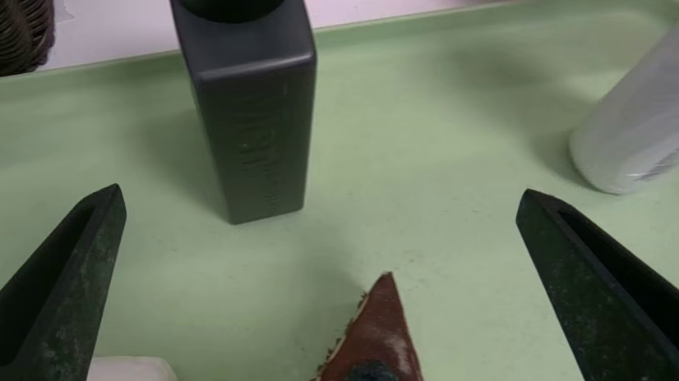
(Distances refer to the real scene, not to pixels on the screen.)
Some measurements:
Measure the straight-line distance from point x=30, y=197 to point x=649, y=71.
25cm
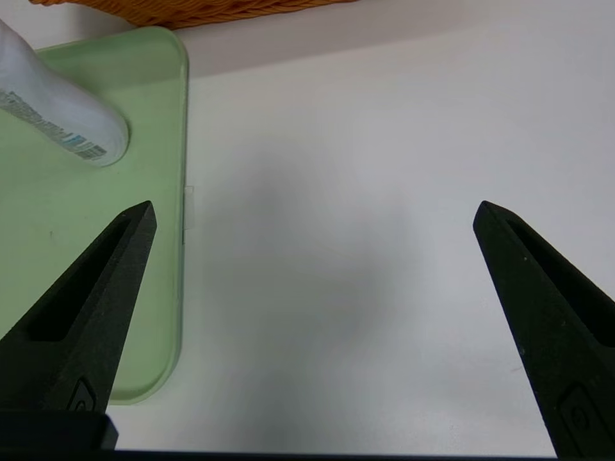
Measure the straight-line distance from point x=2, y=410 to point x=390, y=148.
24cm
